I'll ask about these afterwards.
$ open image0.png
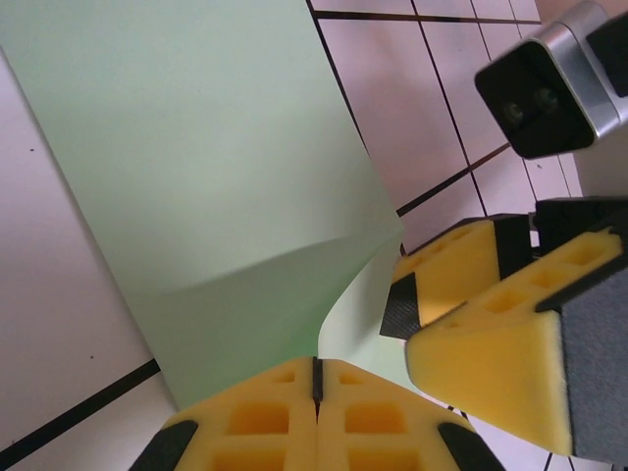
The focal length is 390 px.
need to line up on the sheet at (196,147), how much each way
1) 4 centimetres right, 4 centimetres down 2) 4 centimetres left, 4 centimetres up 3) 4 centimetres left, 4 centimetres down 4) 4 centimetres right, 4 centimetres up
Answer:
2) 4 centimetres left, 4 centimetres up
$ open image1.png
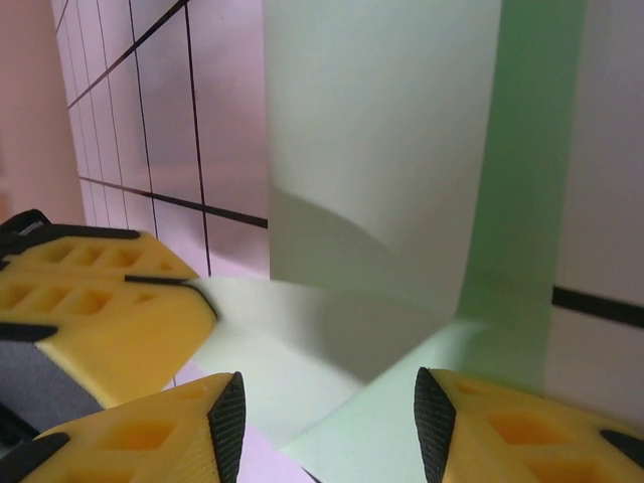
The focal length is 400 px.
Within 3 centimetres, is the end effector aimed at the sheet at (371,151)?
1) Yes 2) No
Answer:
2) No
